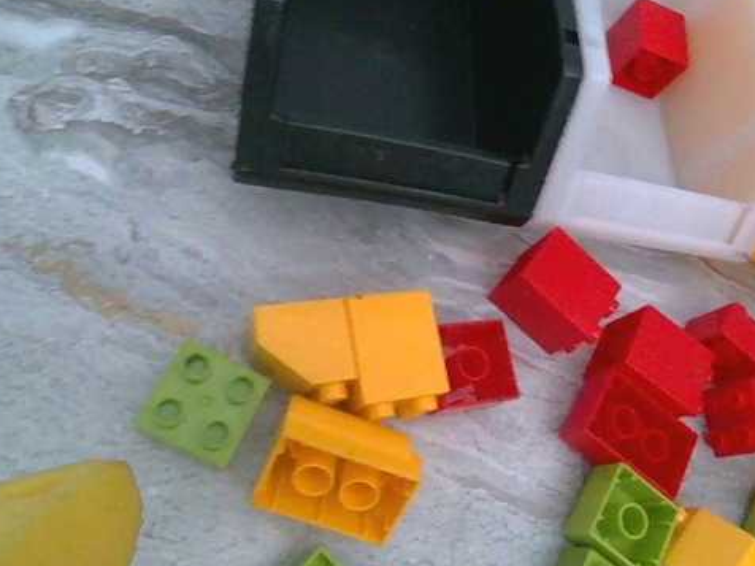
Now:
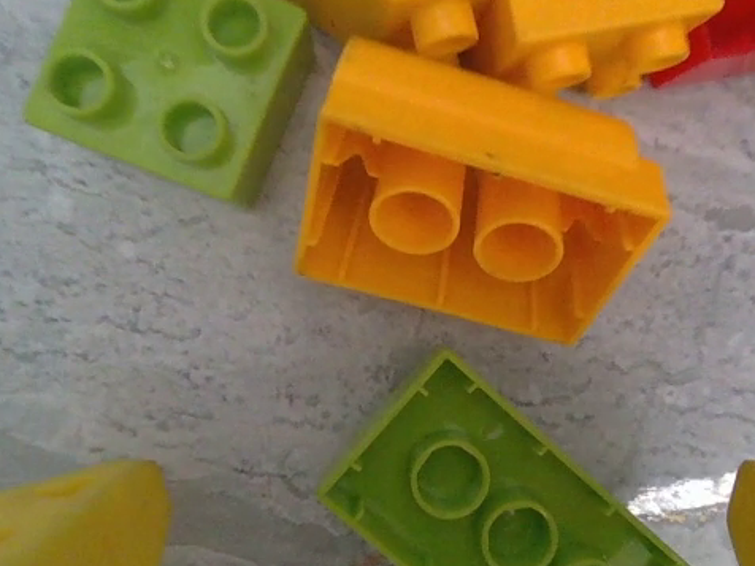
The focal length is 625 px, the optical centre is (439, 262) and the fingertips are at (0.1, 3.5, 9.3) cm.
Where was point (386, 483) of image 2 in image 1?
out of view
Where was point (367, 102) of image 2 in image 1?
[300, 428]
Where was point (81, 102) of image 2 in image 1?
[164, 418]
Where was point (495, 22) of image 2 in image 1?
[355, 391]
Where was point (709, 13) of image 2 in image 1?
[443, 393]
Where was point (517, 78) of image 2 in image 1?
[363, 414]
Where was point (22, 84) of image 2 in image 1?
[113, 399]
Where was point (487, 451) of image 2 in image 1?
out of view
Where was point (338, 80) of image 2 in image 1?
[288, 418]
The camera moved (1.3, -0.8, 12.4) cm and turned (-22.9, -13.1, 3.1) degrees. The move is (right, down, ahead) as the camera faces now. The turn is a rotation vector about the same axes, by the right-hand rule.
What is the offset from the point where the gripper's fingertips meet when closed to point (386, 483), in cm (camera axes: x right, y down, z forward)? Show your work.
Match in image 1: out of view, so can't triangulate
Depth ≈ 10.7 cm
Right of the camera = (x - centre x) * depth / focal length = (386 - 439) * 10.7 / 625 = -0.9 cm
Down from the camera = (y - centre y) * depth / focal length = (483 - 262) * 10.7 / 625 = 3.8 cm
Offset = (right, down, depth) - fingertips = (-0.9, 3.8, 10.7) - (0.1, 3.5, 9.3) = (-1.0, 0.3, 1.4) cm
If I closed now, would that point be between the fingertips? maybe
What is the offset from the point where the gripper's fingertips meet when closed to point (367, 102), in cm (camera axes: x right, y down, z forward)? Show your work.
Match in image 1: (300, 428)
Lens distortion: small
With the camera's turn undone = (300, 428) rotated by (22.9, 13.1, -3.1) degrees = (451, 175)
Shift in x = 451 - 367 = 84 px
Pixels from centre = 451 - 439 = 12 px
Depth = (focal length * move right - pixels from centre * move ahead) / shift = (625 * 1.3 - 12 * 12.4) / 84 = (812.5 - 148.8) / 84 = 663.7 / 84 = 7.9 cm
Right of the camera = (x - centre x) * depth / focal length = (367 - 439) * 7.9 / 625 = -0.9 cm
Down from the camera = (y - centre y) * depth / focal length = (102 - 262) * 7.9 / 625 = -2.0 cm
Offset = (right, down, depth) - fingertips = (-0.9, -2.0, 7.9) - (0.1, 3.5, 9.3) = (-1.0, -5.5, -1.4) cm
If I closed now, would that point be between the fingertips? no
